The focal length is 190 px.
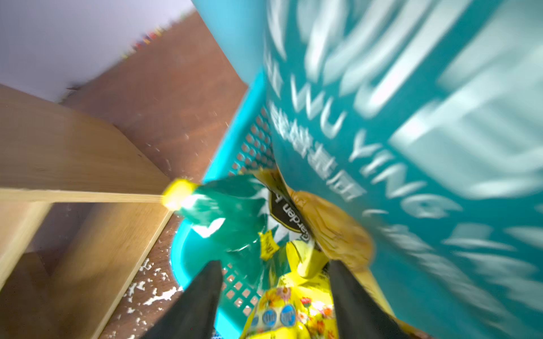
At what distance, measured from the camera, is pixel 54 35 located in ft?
1.284

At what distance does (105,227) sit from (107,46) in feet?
1.249

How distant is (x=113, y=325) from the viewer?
1.033 feet

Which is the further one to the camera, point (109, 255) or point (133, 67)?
point (133, 67)

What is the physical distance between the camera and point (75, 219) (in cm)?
36.4

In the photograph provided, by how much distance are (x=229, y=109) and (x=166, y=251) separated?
9.58 inches

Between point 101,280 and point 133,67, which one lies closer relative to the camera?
point 101,280

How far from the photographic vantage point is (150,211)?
313 mm

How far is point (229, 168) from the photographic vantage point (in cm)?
18.2

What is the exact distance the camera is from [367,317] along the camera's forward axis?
0.202 ft

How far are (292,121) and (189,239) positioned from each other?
0.154 metres

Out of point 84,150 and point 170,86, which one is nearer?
point 84,150

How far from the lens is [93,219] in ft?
1.147

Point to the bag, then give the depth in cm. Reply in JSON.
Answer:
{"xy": [411, 117], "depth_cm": 4.5}

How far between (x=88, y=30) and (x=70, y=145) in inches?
12.77

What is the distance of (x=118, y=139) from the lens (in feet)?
1.129

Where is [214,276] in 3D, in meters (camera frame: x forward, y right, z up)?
(0.081, -0.025, -0.044)

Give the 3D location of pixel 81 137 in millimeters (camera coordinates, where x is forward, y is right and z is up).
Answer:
(270, -270, 38)
